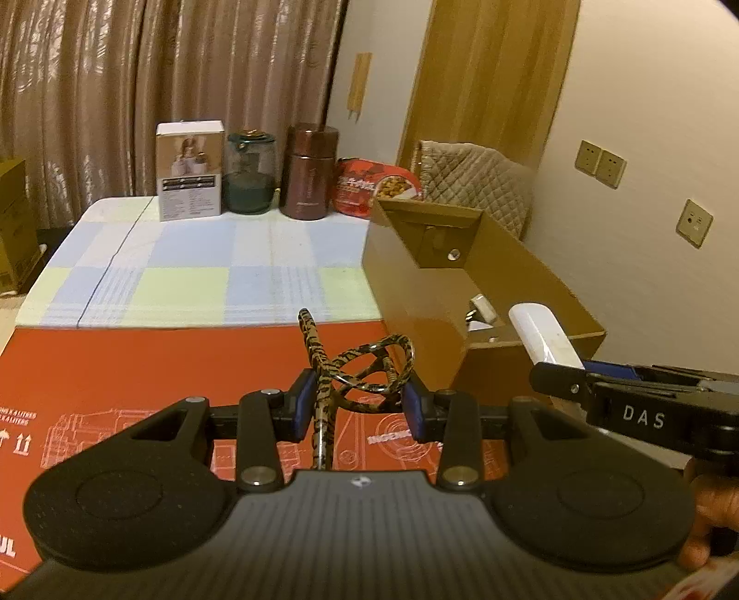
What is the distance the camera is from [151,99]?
1.067m

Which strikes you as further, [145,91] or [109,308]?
[145,91]

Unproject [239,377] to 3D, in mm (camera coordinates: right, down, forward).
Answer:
(-138, 94, 366)

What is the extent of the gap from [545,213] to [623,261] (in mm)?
322

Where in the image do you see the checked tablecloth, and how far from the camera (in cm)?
[194,273], 49.8 cm

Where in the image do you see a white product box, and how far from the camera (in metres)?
[190,171], 0.575 metres

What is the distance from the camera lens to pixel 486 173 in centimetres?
86.2

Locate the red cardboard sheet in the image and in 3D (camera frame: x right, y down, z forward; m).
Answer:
(139,369), at (-0.259, 0.088, 0.337)

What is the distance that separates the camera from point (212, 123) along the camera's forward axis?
1.938 ft

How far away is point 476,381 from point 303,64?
5.015 feet

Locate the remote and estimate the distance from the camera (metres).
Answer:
[545,335], 0.204 metres

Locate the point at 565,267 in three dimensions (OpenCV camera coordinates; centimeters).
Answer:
(62.0, -8.2, 92.4)

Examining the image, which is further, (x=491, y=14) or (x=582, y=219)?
(x=582, y=219)

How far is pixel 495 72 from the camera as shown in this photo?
73.9 cm

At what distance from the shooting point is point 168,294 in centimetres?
44.7

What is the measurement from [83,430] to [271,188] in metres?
0.585

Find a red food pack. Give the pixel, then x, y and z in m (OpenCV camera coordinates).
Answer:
(377,185), at (0.034, -0.239, 0.734)

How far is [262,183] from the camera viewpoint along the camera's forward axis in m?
0.668

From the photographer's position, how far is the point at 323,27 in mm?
1176

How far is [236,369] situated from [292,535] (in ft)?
1.177

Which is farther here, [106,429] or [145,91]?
[145,91]

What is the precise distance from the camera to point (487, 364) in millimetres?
296

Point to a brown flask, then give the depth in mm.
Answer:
(312, 171), 659 mm
